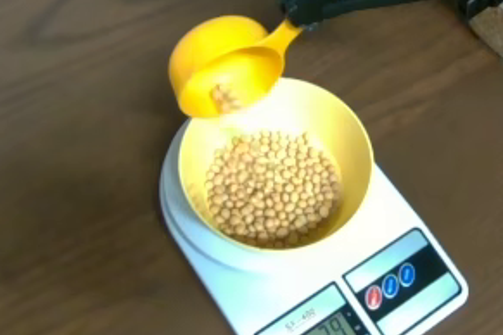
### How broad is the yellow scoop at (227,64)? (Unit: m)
0.066 m

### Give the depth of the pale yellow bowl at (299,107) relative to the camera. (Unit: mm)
377 mm

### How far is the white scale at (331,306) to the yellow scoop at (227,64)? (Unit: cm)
17.2 cm

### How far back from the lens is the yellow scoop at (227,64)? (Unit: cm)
29.9 cm

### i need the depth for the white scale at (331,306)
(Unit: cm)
37.6 cm

